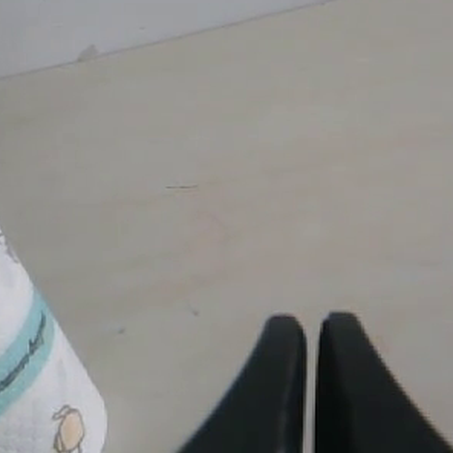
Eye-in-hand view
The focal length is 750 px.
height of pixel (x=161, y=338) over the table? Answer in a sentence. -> Its height is 0 mm.
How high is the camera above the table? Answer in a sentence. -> The camera is at 264 mm.
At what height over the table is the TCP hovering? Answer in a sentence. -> I'd estimate 171 mm.
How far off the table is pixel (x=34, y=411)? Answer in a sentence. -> It's 49 mm up.
